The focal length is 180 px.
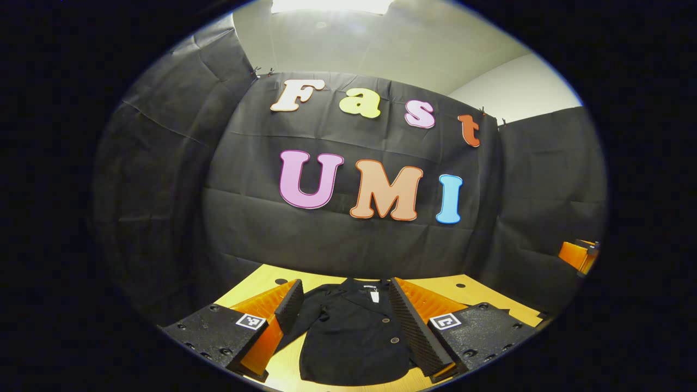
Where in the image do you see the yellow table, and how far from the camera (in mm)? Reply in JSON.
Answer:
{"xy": [256, 283], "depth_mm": 491}

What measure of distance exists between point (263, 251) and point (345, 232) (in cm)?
42.1

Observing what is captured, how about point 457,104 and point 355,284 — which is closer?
point 355,284

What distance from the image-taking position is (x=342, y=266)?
2.528 ft

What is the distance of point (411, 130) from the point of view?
0.79m

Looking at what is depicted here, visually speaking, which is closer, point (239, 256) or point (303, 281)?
point (303, 281)

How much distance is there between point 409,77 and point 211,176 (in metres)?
2.73

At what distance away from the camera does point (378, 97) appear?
794mm

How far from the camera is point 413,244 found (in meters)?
0.77

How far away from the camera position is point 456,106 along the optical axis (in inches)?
31.46

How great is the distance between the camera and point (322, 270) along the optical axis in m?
0.76

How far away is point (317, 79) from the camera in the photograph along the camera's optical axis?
32.05 inches

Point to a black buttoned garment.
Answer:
(353, 338)

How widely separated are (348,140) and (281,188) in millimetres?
413

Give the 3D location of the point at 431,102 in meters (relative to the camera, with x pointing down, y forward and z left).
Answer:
(-0.659, 0.802, -0.500)

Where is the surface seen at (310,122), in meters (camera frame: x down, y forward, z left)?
(-0.440, 0.795, 0.196)

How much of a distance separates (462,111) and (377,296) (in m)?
1.25

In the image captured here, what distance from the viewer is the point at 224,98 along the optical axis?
23.75 inches
